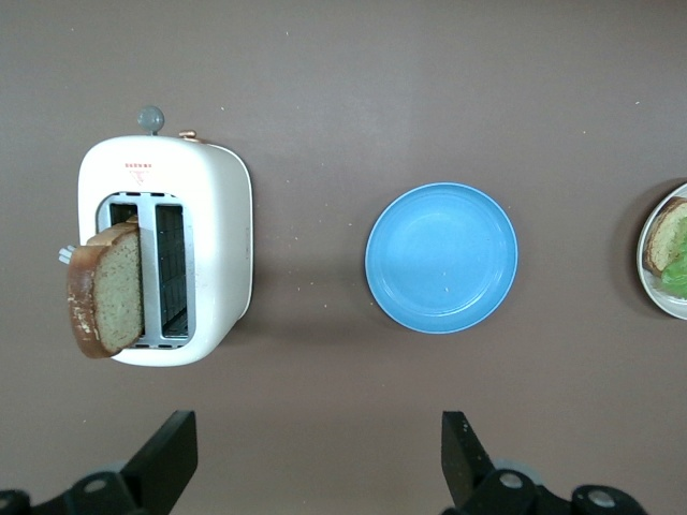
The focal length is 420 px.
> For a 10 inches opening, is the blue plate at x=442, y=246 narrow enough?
Yes
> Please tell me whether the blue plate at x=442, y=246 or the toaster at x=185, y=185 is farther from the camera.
The blue plate
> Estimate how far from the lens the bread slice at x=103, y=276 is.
13.0 inches
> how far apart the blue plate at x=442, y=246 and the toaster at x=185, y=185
12.9 inches
